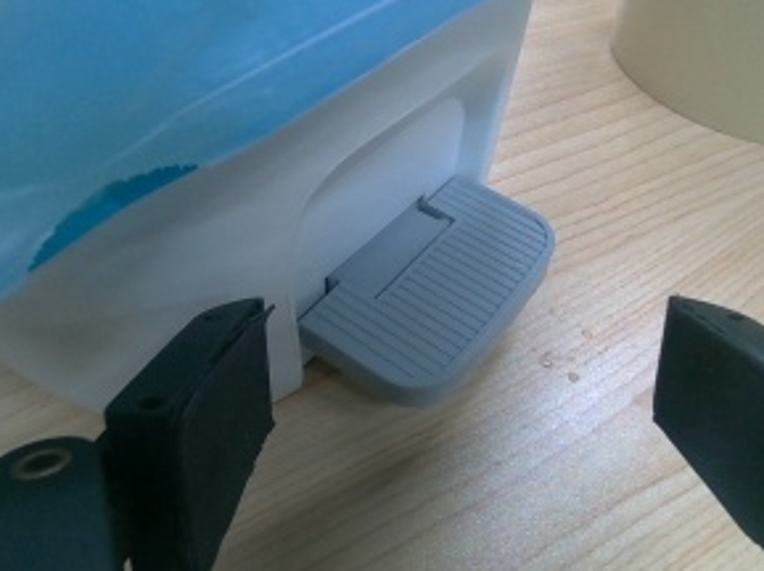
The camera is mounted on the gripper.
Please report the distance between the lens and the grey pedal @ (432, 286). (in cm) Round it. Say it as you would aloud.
fifteen centimetres

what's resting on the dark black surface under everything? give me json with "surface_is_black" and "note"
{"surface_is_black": false, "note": "the surface is actually light with a wood grain look, and a white container with a blue covering is sitting on it, with a beige object at the top right"}

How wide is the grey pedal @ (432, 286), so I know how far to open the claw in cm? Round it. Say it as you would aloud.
four centimetres

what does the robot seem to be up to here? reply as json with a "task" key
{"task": "probably reaching for the grey pedal on the white container, maybe to press it"}

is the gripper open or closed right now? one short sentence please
the gripper is open.

